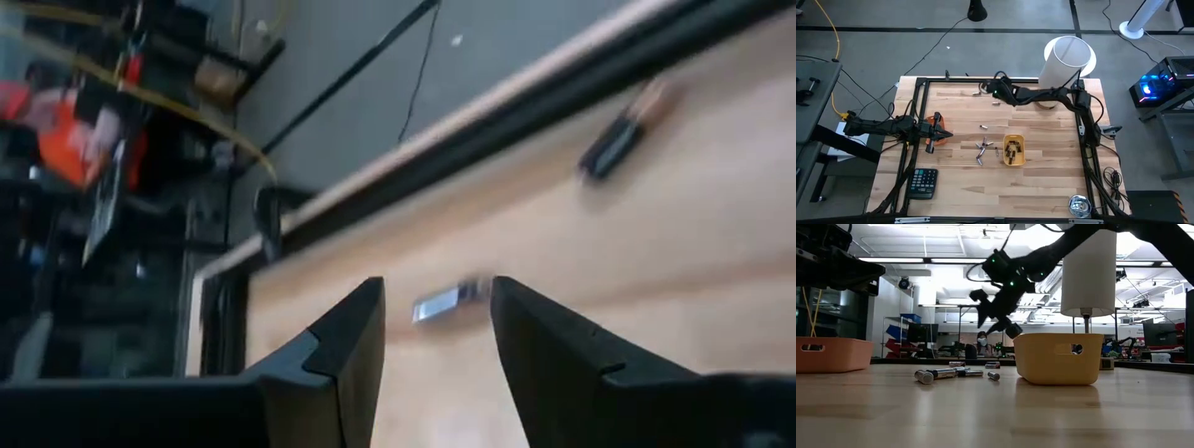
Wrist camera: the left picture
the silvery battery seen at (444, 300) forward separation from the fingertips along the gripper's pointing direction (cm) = 11.1
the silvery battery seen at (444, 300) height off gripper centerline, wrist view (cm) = down: 6.9
